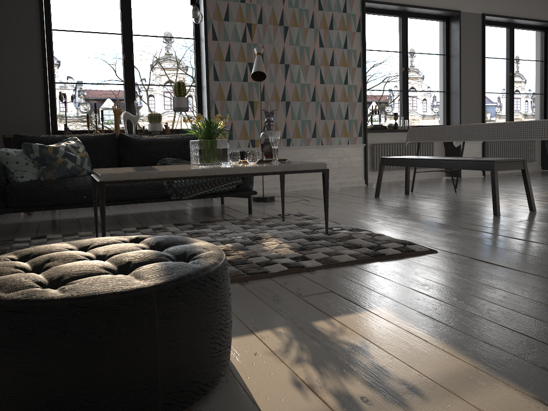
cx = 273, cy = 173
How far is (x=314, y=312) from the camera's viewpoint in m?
1.81

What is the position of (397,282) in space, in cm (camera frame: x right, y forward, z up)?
(57, 216, -50)

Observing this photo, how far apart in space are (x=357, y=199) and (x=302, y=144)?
4.75ft

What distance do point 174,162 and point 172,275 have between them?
324 cm

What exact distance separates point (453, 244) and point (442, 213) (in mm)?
1235

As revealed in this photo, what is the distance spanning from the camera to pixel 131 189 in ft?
12.7

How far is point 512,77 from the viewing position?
822cm

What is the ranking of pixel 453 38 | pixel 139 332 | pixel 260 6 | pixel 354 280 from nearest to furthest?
pixel 139 332 < pixel 354 280 < pixel 260 6 < pixel 453 38

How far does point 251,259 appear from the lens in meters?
2.57

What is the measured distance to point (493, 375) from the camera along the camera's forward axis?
1.29 meters

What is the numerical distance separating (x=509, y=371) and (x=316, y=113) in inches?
210

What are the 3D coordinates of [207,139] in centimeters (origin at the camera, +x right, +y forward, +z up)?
(-43, 311, 22)

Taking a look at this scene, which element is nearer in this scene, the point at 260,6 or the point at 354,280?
the point at 354,280

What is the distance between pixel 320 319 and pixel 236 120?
4482mm

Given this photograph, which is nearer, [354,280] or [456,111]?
[354,280]

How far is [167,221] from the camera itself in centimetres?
408

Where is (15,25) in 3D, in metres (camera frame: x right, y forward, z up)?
(-2.71, 4.96, 1.54)

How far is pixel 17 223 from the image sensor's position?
13.8 ft

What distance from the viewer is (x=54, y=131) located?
17.5 ft

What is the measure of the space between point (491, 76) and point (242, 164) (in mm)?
52821

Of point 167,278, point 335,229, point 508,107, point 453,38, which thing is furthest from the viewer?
point 508,107

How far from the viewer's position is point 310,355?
4.74 ft

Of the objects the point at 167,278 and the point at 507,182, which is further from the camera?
the point at 507,182
